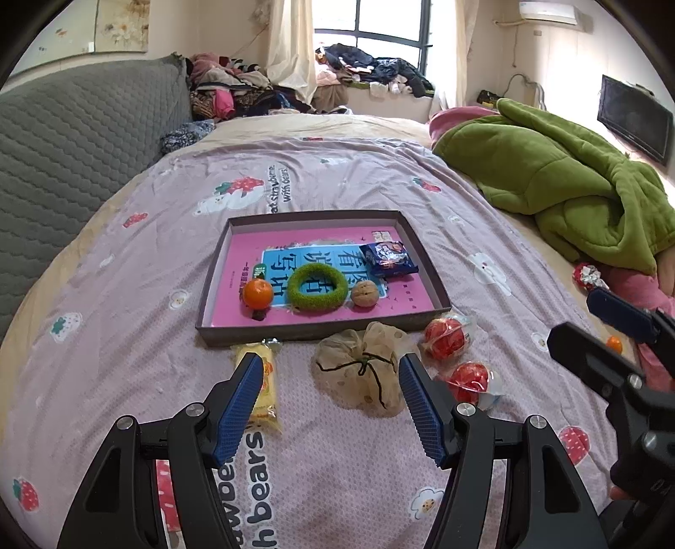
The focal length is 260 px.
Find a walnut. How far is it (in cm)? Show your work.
Pixel: (364, 294)
Opposite edges: (350, 295), (379, 295)
Span in the image = 379 − 350 = 29 px
Actual span ≈ 3.5 cm
Depth = focal length × actual span / span in the image = 260 × 3.5 / 29 = 31.4 cm
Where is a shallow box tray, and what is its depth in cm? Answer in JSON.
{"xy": [220, 270], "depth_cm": 35.1}
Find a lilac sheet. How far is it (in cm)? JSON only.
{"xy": [346, 178], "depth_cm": 56.9}
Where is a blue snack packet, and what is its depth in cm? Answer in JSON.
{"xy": [389, 259], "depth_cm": 35.0}
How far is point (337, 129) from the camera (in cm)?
102.4
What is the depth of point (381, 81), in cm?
203.9
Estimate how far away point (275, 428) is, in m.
0.211
